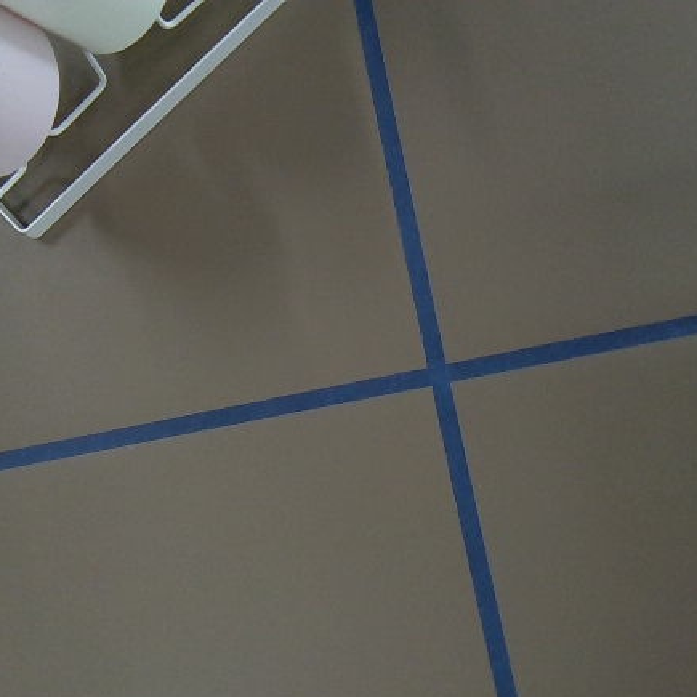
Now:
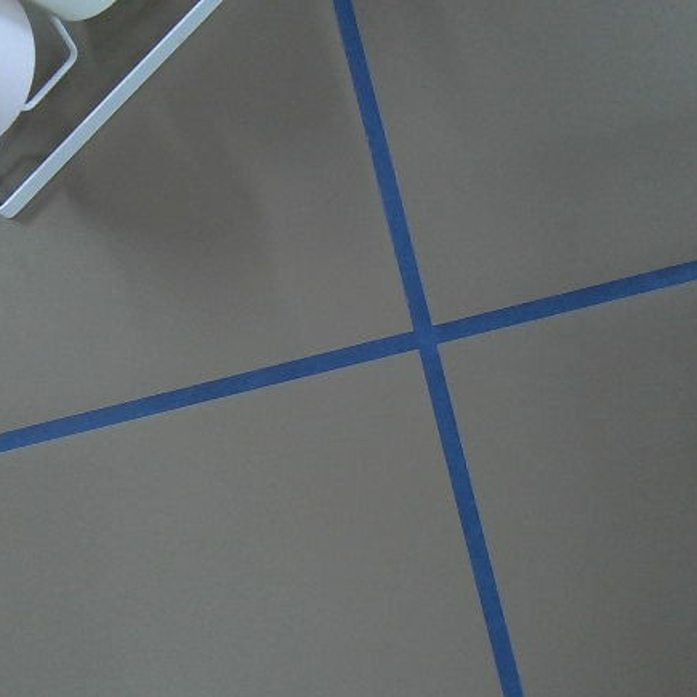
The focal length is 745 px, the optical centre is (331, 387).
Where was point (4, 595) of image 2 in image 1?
[15, 607]
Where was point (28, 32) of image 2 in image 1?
[52, 66]
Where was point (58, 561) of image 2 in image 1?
[69, 577]
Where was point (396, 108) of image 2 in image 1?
[419, 143]
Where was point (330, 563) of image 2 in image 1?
[334, 594]
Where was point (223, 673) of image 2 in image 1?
[224, 696]
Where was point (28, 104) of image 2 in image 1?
[55, 130]
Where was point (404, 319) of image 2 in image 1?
[418, 356]
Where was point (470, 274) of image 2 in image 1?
[486, 314]
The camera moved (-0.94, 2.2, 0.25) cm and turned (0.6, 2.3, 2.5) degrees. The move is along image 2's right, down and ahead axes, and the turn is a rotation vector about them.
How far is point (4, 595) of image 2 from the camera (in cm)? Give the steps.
In image 1: (15, 607)
Lens distortion: small
With the camera's turn undone = (15, 607) rotated by (-0.6, -2.3, -2.5) degrees = (-12, 634)
Shift in y = 634 - 595 = 39 px
Pixels from centre = 634 - 387 = 247 px
Depth = (focal length * move down - pixels from centre * move ahead) / shift = (745 * 2.2 - 247 * 0.25) / 39 = (1639 - 61.75) / 39 = 1577.25 / 39 = 40.4 cm
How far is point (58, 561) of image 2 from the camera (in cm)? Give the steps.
In image 1: (69, 577)
Lens distortion: small
With the camera's turn undone = (69, 577) rotated by (-0.6, -2.3, -2.5) degrees = (43, 600)
Shift in y = 600 - 561 = 39 px
Pixels from centre = 600 - 387 = 213 px
Depth = (focal length * move down - pixels from centre * move ahead) / shift = (745 * 2.2 - 213 * 0.25) / 39 = (1639 - 53.25) / 39 = 1585.75 / 39 = 40.7 cm
